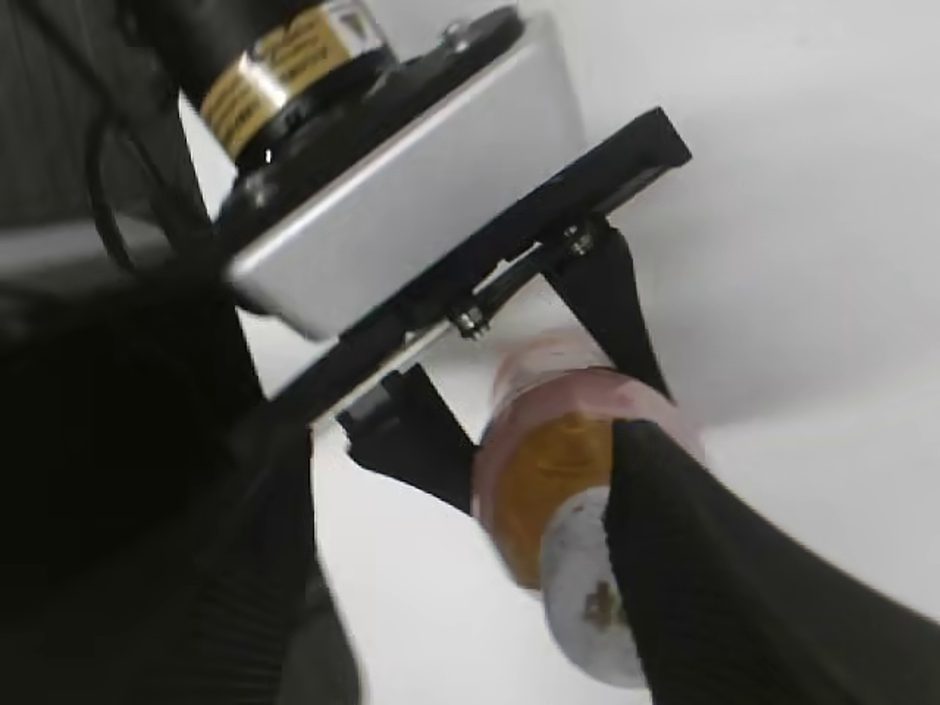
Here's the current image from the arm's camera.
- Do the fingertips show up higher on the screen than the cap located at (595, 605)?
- Yes.
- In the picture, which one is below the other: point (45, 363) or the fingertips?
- In the picture, the fingertips are below point (45, 363).
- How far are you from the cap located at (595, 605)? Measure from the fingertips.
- Looks like 0.030 metres.
